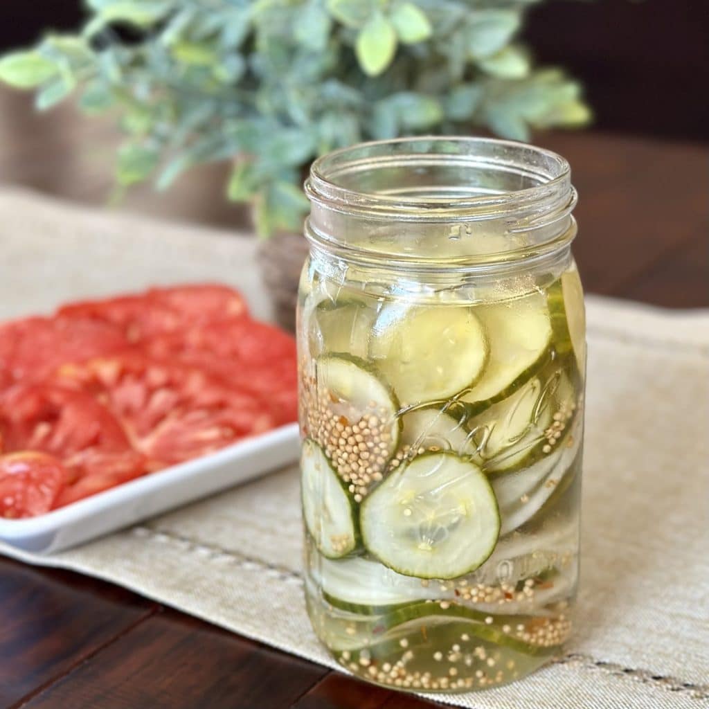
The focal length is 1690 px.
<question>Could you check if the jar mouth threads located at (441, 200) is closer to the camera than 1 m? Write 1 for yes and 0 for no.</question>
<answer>1</answer>
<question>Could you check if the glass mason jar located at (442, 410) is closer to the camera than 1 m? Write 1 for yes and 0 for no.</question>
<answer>1</answer>
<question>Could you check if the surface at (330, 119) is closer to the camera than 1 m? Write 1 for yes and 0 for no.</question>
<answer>1</answer>
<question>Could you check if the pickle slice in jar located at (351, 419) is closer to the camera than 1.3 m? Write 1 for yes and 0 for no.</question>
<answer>1</answer>
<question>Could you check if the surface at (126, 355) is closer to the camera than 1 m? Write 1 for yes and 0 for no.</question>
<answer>1</answer>
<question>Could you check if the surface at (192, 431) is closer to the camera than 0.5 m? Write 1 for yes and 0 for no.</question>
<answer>0</answer>
